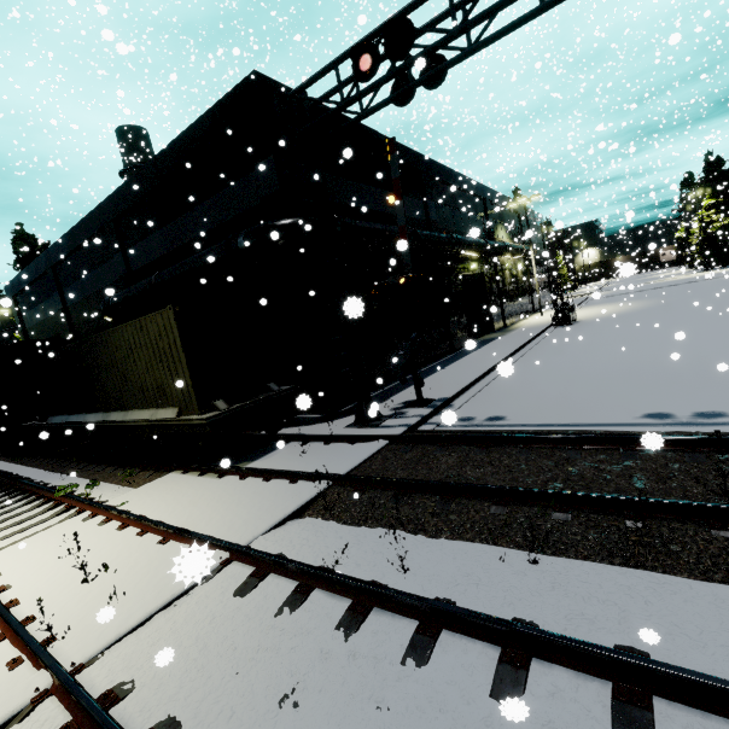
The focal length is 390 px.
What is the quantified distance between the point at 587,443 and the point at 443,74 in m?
8.41

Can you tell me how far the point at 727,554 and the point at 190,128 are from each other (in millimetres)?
17546

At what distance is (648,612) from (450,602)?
1.69 meters

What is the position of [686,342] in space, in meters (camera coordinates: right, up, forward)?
(11.53, 0.79, 13.79)

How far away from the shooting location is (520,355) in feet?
58.0

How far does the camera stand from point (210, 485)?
28.1 feet

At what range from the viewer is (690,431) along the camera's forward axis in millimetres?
6892

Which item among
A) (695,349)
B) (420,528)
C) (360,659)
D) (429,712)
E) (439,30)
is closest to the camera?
(429,712)

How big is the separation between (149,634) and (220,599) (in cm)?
77

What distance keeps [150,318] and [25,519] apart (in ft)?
17.9

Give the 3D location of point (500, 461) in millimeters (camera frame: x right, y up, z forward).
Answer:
(2461, -1760, 6968)

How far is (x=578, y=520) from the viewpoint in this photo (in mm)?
4832

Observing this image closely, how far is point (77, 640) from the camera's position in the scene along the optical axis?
173 inches

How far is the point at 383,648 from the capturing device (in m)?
3.51

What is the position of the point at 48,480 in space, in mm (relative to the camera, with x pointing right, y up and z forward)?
(-10124, -3743, 12412)

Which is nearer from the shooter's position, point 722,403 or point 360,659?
point 360,659

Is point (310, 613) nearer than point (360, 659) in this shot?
No

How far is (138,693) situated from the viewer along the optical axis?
355 cm

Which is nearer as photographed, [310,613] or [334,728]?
[334,728]

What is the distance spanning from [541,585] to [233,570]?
384 centimetres

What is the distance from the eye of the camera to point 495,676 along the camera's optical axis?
302cm

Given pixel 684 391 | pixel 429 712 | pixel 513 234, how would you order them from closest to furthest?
pixel 429 712, pixel 684 391, pixel 513 234

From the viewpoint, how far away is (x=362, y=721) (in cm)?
290
